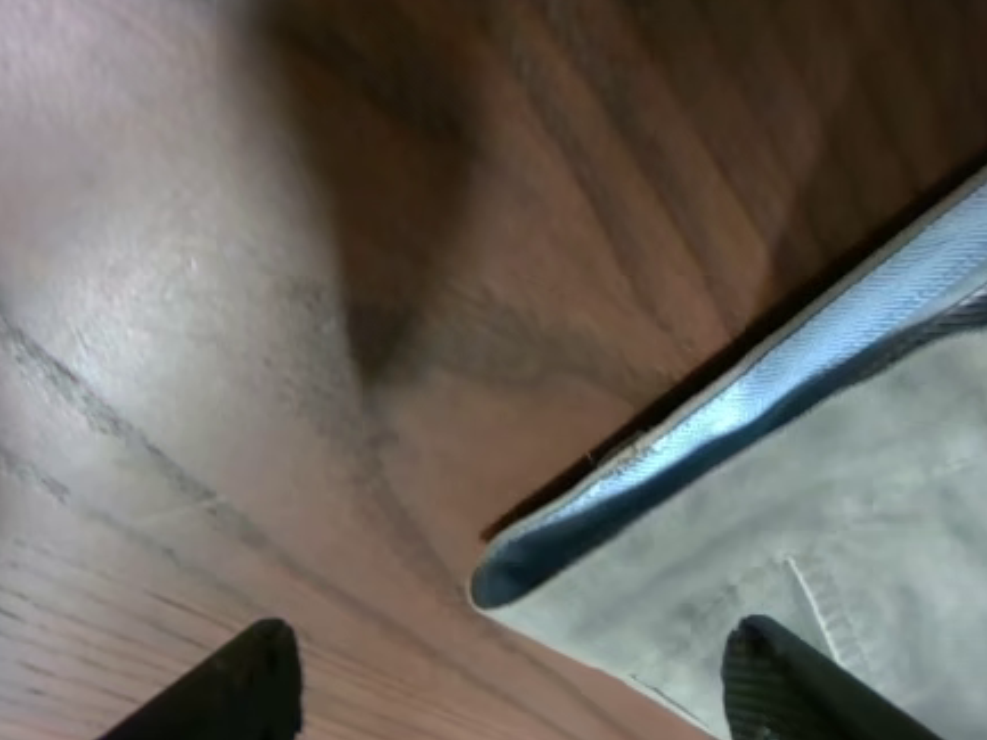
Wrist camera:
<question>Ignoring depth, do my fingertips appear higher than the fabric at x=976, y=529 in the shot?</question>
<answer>No.</answer>
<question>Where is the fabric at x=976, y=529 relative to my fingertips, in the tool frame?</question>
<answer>It's 10.1cm right, 2.4cm down and 6.0cm forward.</answer>
